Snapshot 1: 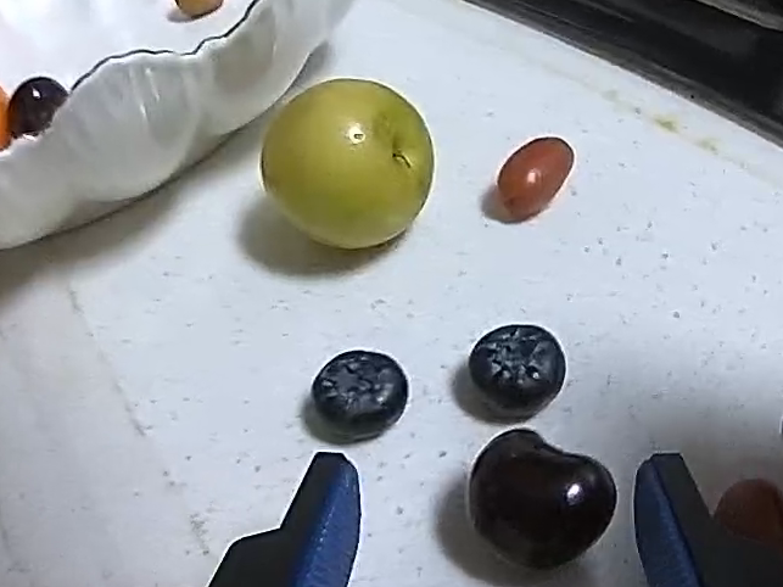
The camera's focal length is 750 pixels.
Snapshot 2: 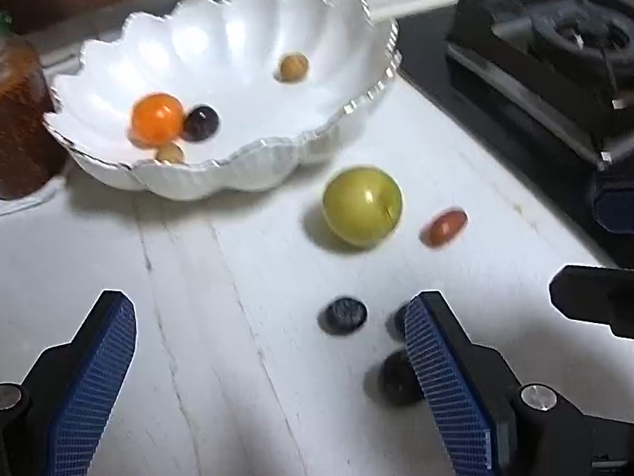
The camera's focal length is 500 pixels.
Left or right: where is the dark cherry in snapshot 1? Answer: right
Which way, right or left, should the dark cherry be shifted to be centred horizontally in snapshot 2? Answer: right
